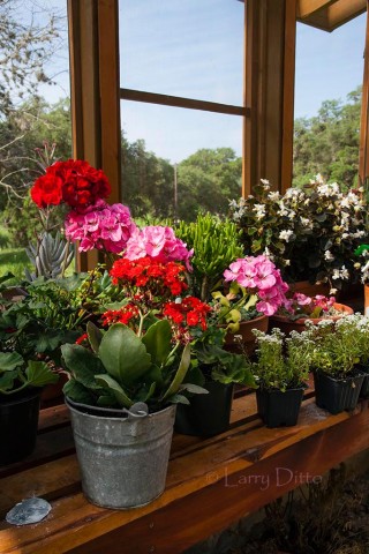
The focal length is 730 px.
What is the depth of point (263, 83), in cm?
253.1
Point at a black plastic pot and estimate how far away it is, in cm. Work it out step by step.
Pixel: (205, 411)
Edge pixels: (178, 432), (232, 390)
Size in pixels = √((232 − 178)² + (432 − 390)²) = 68 px
Physical size ≈ 12.8 cm
Depth = focal length × physical size / size in pixels = 730 × 12.8 / 68 = 137.4 cm
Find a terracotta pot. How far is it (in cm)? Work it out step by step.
Pixel: (302, 321)
Edge pixels: (269, 327), (353, 311)
Size in pixels = √((353 − 269)² + (327 − 311)²) = 86 px
Physical size ≈ 22.1 cm
Depth = focal length × physical size / size in pixels = 730 × 22.1 / 86 = 187.6 cm
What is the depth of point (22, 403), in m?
1.237
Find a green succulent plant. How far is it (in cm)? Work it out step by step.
Pixel: (128, 367)
Edge pixels: (67, 367), (188, 367)
Size in pixels = 188 − 67 = 121 px
Physical size ≈ 19.1 cm
Depth = focal length × physical size / size in pixels = 730 × 19.1 / 121 = 115.2 cm
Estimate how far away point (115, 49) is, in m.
2.051
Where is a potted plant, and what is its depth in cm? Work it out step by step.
Pixel: (133, 382)
Edge pixels: (110, 504), (158, 230)
Size in pixels = √((158 − 110)² + (504 − 230)²) = 278 px
Physical size ≈ 43.8 cm
Depth = focal length × physical size / size in pixels = 730 × 43.8 / 278 = 115.0 cm
